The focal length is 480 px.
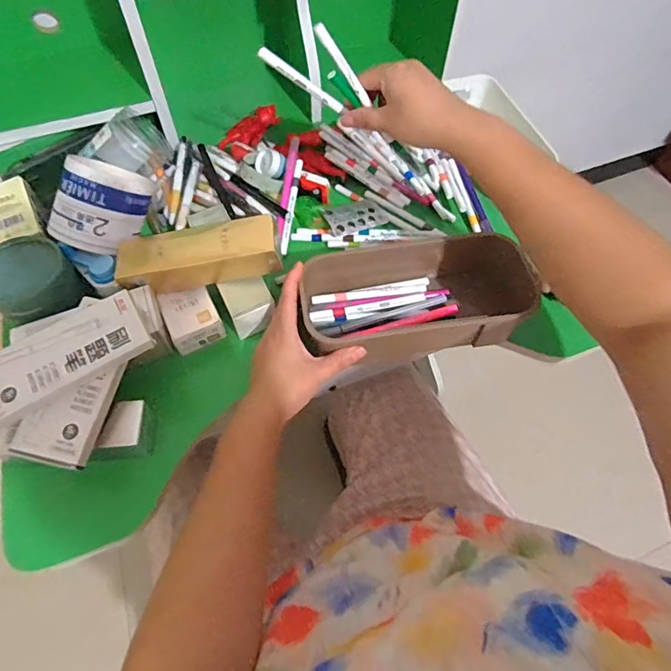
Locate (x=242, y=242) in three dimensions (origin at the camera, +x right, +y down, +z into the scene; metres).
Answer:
(-0.099, -0.103, 0.496)

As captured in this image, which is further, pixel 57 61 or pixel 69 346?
pixel 57 61

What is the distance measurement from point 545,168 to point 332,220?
27.3 cm

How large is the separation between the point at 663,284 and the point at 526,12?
0.48 m

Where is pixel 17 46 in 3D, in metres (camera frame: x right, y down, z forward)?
(-0.449, -0.409, 0.614)

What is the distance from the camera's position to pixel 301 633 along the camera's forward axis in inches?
15.75

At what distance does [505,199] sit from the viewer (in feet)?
1.35

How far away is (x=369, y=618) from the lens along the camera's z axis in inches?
15.62

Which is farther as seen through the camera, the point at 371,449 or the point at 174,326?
the point at 371,449

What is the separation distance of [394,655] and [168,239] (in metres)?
0.41

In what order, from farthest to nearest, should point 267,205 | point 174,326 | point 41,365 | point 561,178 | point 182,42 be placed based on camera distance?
point 182,42, point 267,205, point 174,326, point 41,365, point 561,178

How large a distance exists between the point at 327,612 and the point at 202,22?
763 mm

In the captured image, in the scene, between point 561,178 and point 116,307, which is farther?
point 116,307

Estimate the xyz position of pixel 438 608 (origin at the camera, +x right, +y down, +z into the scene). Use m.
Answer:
(0.066, 0.173, 0.345)

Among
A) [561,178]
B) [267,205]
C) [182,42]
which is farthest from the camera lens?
[182,42]

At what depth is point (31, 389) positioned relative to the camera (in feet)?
1.39

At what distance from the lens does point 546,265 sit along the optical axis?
412 millimetres

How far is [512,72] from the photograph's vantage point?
0.67 meters

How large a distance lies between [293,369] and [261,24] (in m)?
0.58

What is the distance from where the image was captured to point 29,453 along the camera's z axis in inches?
16.99

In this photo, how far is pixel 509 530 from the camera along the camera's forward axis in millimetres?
418

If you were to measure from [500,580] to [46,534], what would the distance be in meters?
0.41

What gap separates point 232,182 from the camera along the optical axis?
62.0cm
